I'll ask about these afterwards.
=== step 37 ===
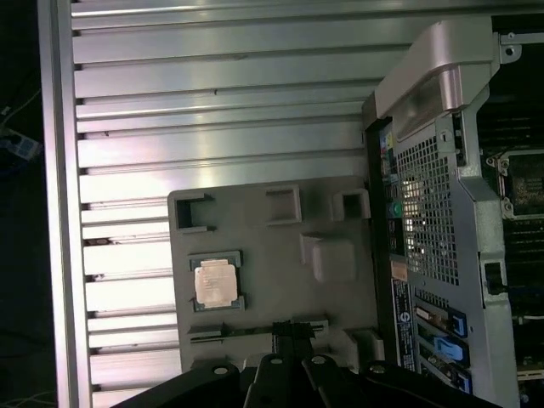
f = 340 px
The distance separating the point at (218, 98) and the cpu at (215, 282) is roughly 20.4 centimeters.
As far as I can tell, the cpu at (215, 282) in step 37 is 34.9 centimeters from the camera.
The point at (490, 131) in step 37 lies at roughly 36.5 centimeters from the camera.
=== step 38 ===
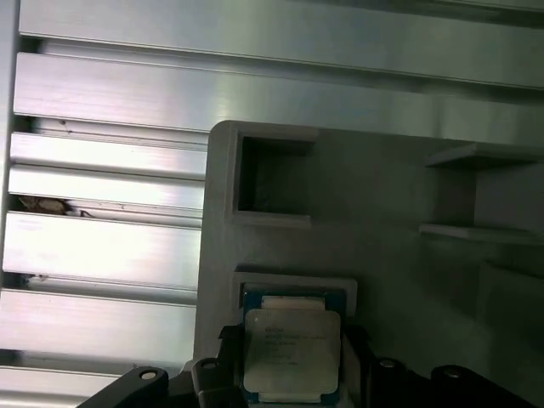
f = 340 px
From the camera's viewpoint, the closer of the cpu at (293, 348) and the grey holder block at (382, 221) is the cpu.
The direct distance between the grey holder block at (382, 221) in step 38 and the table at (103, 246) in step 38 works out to 14.1 centimeters.
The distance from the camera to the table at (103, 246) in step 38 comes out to 16.9 centimeters.
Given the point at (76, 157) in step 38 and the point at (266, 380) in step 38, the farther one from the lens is the point at (76, 157) in step 38.
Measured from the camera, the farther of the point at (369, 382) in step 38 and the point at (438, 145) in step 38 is the point at (438, 145) in step 38.
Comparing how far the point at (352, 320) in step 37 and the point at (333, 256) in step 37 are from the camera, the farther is the point at (352, 320) in step 37.
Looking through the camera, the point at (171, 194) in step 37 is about 36.8 centimeters away.
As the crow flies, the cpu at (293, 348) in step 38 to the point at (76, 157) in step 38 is 14.0 centimeters.
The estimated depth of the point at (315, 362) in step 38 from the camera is 14.3 centimeters.
